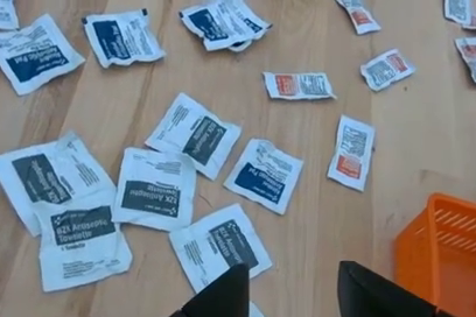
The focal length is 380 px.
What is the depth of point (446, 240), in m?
0.291
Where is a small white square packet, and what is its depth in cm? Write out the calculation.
Position in the image: (33, 51)
Edges: (3, 69), (60, 31)
Size in pixels = √((60 - 3)² + (69 - 31)²) = 69 px
Actual size ≈ 4.9 cm
Distance from the camera = focal length × actual size / size in pixels = 380 × 4.9 / 69 = 27.0 cm
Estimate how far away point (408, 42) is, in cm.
38.1
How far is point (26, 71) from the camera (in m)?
0.253
